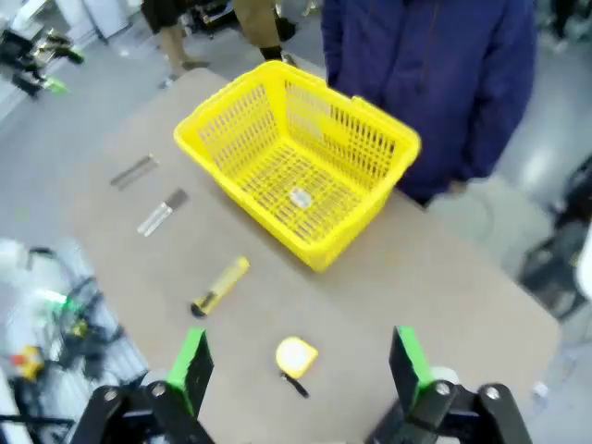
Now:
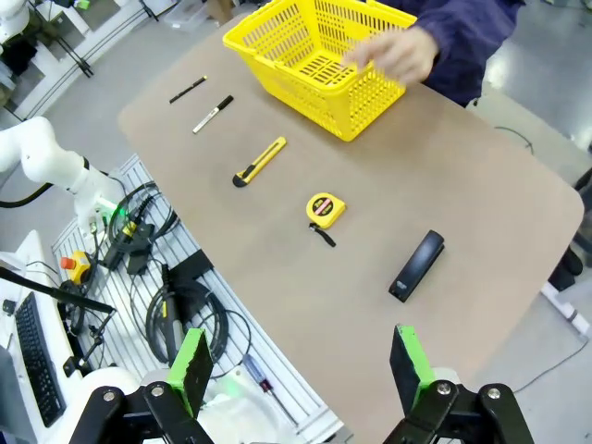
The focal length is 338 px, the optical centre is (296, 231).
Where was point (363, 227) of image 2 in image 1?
[338, 373]
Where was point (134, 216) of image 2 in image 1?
[85, 314]
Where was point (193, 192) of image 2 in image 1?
[147, 316]
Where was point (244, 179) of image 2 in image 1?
[203, 310]
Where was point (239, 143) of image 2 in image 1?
[194, 258]
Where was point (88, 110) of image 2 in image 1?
[33, 142]
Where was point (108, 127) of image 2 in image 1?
[52, 164]
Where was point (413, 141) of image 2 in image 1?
[392, 269]
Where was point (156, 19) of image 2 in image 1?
[106, 43]
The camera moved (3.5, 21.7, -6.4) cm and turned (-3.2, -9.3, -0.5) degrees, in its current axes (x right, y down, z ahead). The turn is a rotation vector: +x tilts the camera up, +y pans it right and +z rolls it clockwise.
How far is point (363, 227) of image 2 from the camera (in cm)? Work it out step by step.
In image 1: (338, 373)
Lens distortion: too large to triangulate
Depth ~ 58.3 cm
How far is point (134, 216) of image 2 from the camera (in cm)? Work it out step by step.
In image 1: (85, 314)
Lens distortion: too large to triangulate
Depth ~ 92.9 cm
